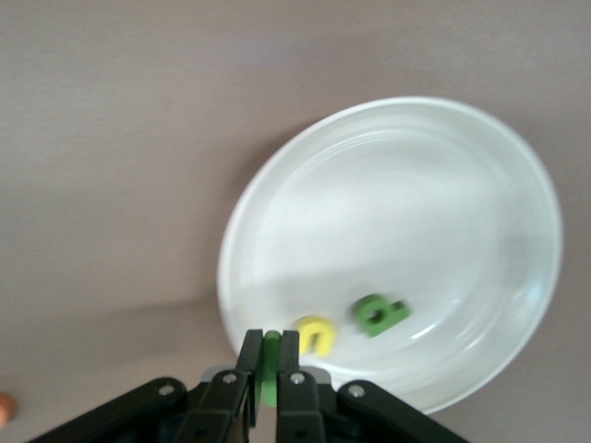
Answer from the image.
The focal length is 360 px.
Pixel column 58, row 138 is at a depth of 18.9 cm.
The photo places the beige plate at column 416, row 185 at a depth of 21.0 cm.
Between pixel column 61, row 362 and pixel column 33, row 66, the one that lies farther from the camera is pixel column 61, row 362.
